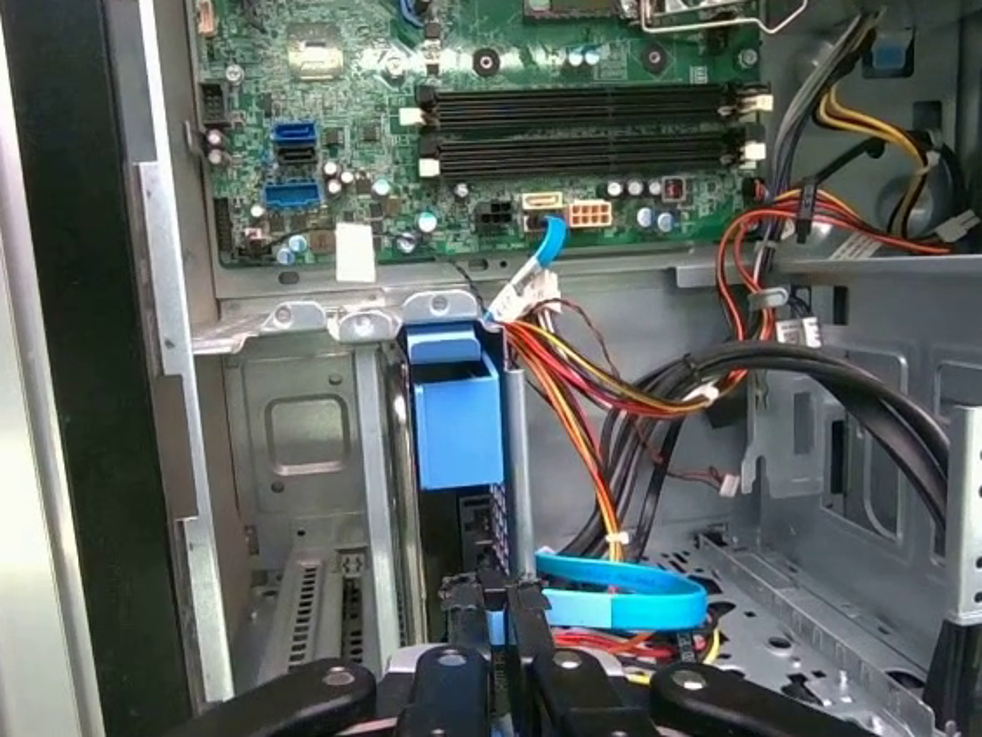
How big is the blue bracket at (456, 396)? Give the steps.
Real size ≈ 4.0 cm
Opposite edges: (449, 325), (465, 486)
Apparent size = √((465 - 449)² + (486 - 325)²) = 162 px
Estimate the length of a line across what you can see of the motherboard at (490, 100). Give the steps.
Real size ≈ 23.8 cm
Opposite edges: (199, 100), (760, 100)
Apparent size = 760 - 199 = 561 px
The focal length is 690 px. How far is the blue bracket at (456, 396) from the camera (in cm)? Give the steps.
Distance = focal length × real size / apparent size = 690 × 4.0 / 162 = 17.0 cm
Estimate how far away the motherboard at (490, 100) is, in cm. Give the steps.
Distance = focal length × real size / apparent size = 690 × 23.8 / 561 = 29.3 cm
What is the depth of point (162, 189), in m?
0.144
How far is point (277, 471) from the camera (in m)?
0.321
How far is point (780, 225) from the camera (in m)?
0.306
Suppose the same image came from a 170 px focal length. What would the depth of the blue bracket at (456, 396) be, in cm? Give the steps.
Distance = focal length × real size / apparent size = 170 × 4.0 / 162 = 4.2 cm
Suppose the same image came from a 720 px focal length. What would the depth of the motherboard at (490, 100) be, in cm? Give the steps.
Distance = focal length × real size / apparent size = 720 × 23.8 / 561 = 30.5 cm
